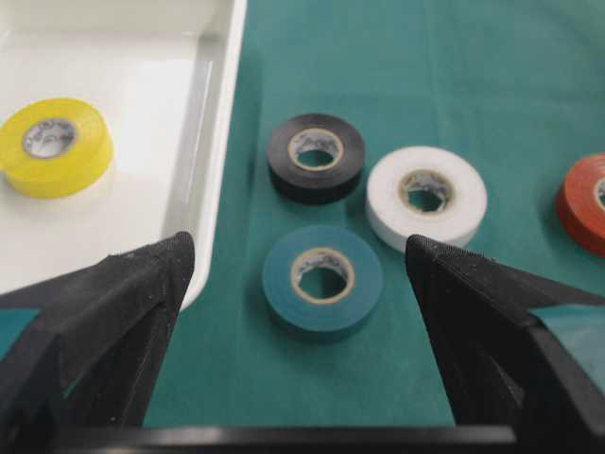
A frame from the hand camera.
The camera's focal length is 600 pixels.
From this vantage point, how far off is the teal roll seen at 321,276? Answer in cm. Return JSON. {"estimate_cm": 37.2}
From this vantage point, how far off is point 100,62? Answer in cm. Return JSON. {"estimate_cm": 47.7}
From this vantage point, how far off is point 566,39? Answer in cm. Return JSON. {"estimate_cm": 49.7}
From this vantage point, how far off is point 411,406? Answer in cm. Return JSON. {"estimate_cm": 32.9}
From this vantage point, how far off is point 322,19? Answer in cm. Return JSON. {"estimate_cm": 51.0}
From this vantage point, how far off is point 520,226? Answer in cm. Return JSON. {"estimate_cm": 39.4}
